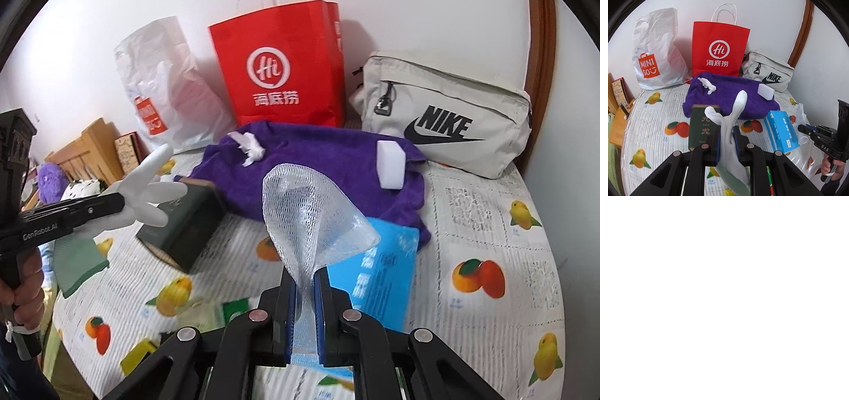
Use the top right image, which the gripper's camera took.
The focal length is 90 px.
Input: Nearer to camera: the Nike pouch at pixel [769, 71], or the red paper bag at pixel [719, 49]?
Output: the red paper bag
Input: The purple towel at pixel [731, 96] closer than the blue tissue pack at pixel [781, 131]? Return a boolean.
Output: false
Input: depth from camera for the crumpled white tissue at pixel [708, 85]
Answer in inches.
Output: about 14.6 in
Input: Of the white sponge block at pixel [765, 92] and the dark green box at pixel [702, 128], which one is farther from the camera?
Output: the white sponge block
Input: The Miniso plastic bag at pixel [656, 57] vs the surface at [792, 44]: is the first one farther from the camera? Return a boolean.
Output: false
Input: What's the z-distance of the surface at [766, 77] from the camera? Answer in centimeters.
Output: about 44.7 cm
